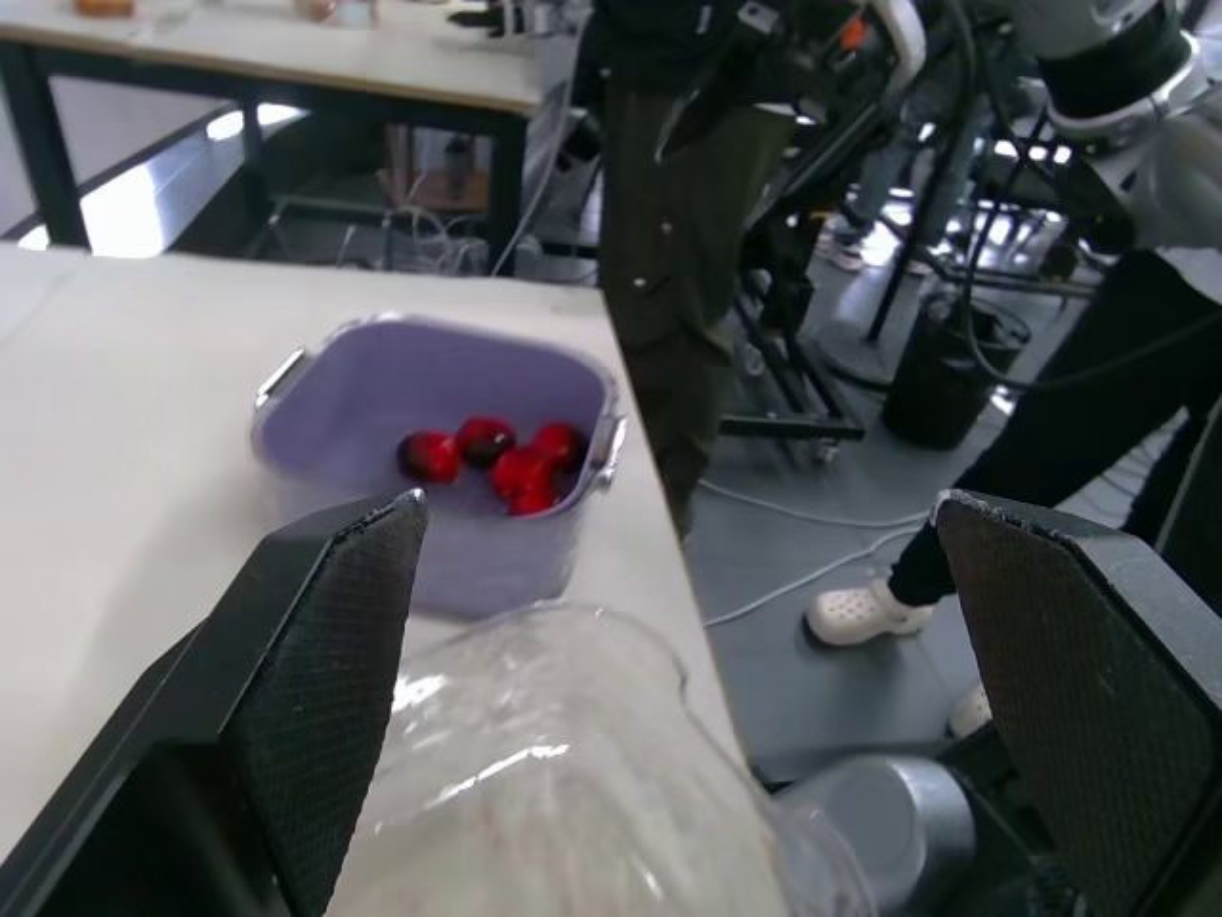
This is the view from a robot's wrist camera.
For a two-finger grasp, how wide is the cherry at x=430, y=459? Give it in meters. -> 0.032 metres
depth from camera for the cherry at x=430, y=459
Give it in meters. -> 0.389 metres
